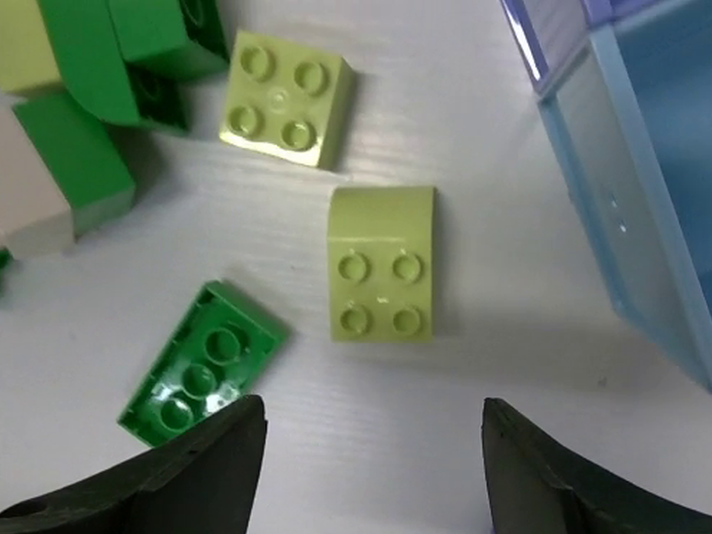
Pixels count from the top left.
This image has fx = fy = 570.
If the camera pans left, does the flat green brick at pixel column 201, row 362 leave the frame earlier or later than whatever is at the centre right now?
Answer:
Later.
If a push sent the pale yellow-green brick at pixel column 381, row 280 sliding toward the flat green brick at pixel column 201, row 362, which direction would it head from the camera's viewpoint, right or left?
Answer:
Left.
